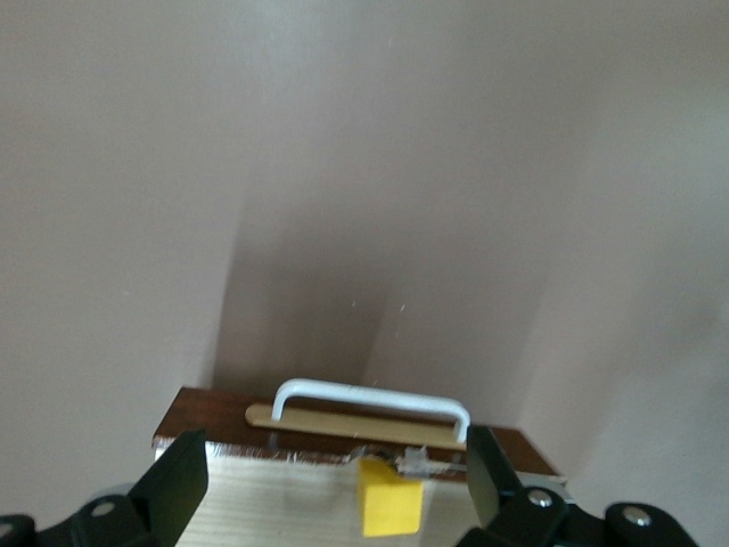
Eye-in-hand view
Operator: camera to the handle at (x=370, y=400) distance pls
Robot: 35.4 cm.
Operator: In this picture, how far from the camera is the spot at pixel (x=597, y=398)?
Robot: 57.0 cm.
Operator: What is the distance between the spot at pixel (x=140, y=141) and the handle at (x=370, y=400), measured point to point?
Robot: 32.0 cm.
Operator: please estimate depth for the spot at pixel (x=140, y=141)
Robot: 41.4 cm.
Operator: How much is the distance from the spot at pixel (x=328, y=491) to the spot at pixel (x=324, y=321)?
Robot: 17.1 cm.
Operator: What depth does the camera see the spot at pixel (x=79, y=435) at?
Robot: 48.6 cm.
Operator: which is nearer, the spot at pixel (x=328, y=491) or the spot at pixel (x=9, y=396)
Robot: The spot at pixel (x=328, y=491).
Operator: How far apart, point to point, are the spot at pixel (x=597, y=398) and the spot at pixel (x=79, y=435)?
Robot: 62.7 cm.
